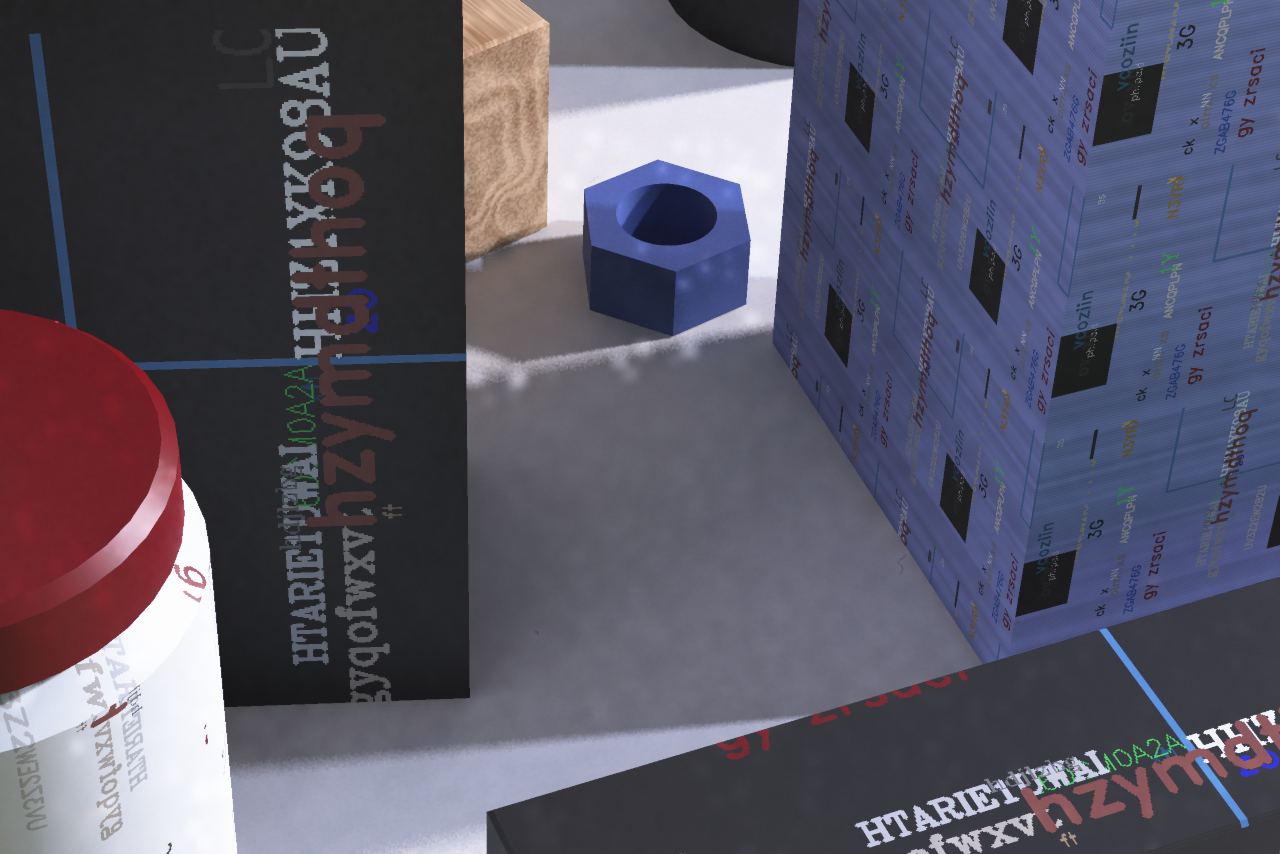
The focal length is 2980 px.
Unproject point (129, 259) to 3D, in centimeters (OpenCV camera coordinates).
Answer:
(-7.8, -2.5, 45.3)

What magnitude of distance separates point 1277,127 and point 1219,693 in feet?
0.298

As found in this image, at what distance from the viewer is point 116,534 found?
1.181 feet

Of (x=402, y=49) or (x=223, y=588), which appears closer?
(x=402, y=49)

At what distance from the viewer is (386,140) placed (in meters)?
0.442

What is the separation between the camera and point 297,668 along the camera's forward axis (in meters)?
0.515

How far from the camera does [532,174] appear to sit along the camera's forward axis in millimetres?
612

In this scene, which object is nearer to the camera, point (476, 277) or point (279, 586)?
point (279, 586)

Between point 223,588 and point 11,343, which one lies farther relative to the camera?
point 223,588

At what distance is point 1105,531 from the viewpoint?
1.671 feet

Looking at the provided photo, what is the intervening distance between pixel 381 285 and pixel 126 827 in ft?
0.363

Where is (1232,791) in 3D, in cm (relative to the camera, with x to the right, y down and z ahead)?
(9.2, 5.7, 46.3)

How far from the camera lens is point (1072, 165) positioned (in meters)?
0.456

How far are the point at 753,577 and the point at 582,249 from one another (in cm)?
10.1

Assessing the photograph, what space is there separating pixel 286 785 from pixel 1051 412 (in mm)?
144

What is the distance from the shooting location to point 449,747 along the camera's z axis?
1.693 ft

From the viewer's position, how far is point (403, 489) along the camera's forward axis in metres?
0.489
